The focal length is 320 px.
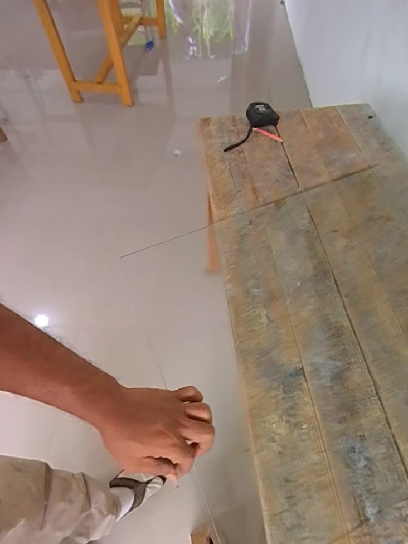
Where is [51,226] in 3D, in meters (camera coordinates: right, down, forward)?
(-0.810, -0.240, 1.684)

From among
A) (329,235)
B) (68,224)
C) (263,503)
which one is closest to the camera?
(263,503)

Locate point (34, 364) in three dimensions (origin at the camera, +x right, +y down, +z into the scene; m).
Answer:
(-0.181, 0.099, 0.341)

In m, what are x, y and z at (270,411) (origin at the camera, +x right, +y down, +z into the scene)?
(0.097, 0.203, 0.462)

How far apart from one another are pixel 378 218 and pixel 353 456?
439mm

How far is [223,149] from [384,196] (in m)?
0.376

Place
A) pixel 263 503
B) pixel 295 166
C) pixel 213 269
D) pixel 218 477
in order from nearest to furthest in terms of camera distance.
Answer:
pixel 263 503 → pixel 295 166 → pixel 218 477 → pixel 213 269

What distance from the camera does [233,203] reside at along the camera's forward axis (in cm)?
68.0

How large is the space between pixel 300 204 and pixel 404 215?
0.668ft

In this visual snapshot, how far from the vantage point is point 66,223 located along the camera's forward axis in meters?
1.701

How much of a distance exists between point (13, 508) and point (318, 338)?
22.79 inches

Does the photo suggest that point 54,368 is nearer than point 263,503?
Yes

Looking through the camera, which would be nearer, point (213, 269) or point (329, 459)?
point (329, 459)

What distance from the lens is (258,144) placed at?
0.773 metres

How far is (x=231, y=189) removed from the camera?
27.52 inches

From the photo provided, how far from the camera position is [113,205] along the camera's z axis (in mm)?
1857

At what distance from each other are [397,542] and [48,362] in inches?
18.23

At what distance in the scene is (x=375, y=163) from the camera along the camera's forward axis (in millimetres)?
727

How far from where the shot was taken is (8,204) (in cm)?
167.3

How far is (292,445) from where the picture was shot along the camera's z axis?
43.8 centimetres

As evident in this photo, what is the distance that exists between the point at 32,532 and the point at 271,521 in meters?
0.513

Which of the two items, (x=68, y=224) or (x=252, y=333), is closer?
(x=252, y=333)

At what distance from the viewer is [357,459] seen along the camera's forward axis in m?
0.426
